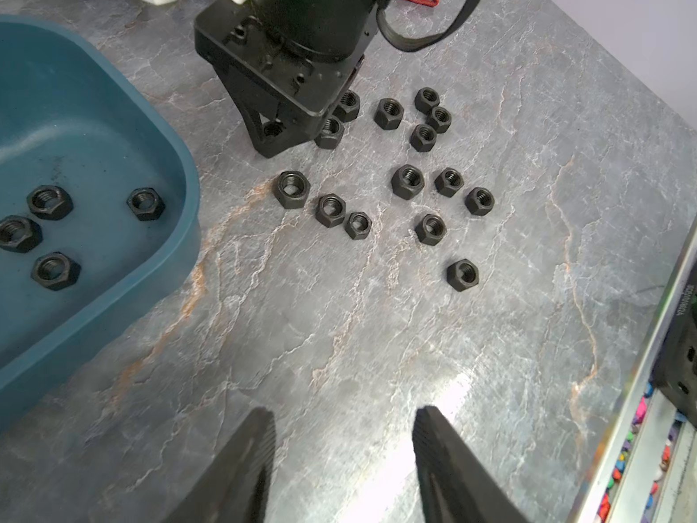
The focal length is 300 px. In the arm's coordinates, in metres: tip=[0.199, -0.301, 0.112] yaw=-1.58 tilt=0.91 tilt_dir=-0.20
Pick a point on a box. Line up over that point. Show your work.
Box: pixel (48, 105)
Going straight down, the gripper lands at: (302, 408)
Error right in the picture ≈ -0.171 m
Error up in the picture ≈ 0.164 m
Picture right, in the arm's axes = (cos(yaw), sin(yaw)) = (cos(-1.58), sin(-1.58)) = (-0.009, -1.000)
Picture up, in the arm's axes = (-sin(yaw), cos(yaw)) = (1.000, -0.009)
Move = error right × picture right + error up × picture up = -0.171 × (-0.009, -1.000) + 0.164 × (1.000, -0.009) = (0.166, 0.170) m
Target = tip + move = (0.199, -0.301) + (0.166, 0.170) = (0.365, -0.131) m
Distance to move = √(0.166² + 0.170²) = 0.238 m
Lined up to begin with (within 0.02 m)? 0.238 ≥ 0.02, so no
